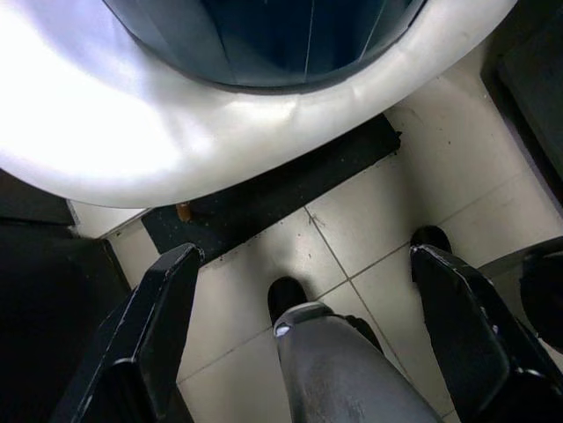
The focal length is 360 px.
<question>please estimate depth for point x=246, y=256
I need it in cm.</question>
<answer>67.1 cm</answer>
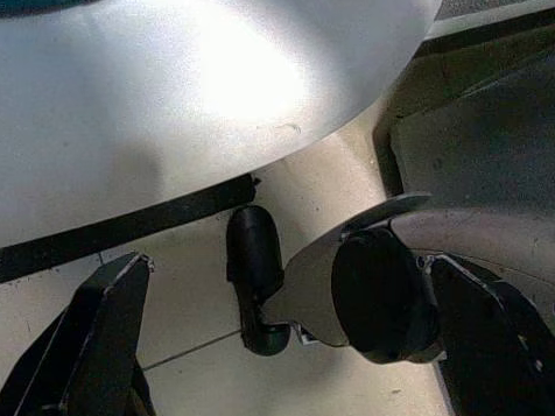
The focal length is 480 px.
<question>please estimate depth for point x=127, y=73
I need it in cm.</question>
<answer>19.0 cm</answer>
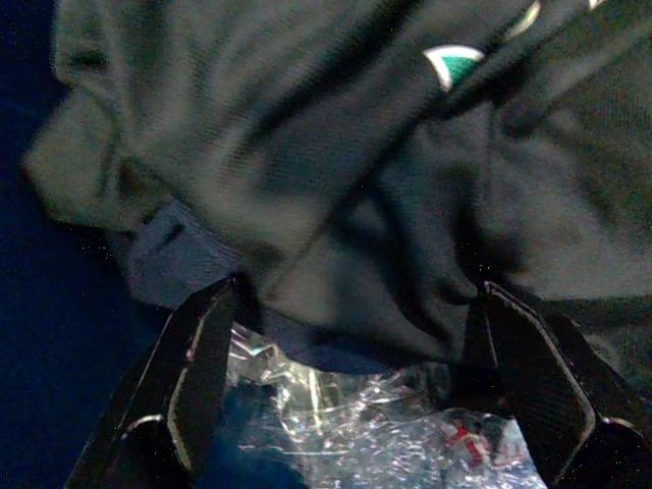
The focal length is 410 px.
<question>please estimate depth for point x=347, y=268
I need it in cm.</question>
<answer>10.7 cm</answer>
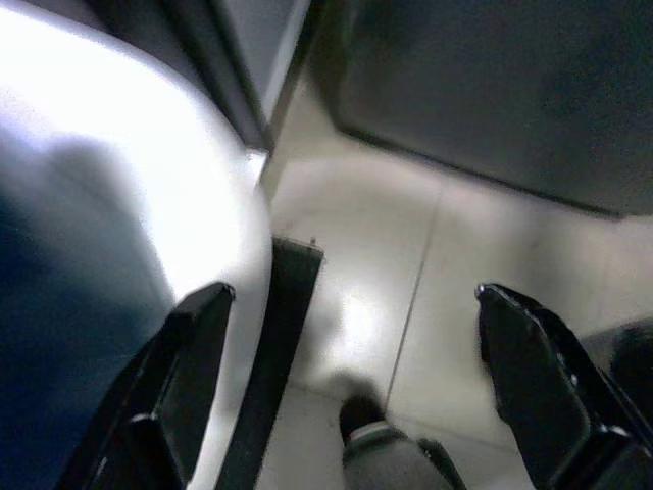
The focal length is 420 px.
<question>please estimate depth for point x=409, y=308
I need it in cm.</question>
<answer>67.6 cm</answer>
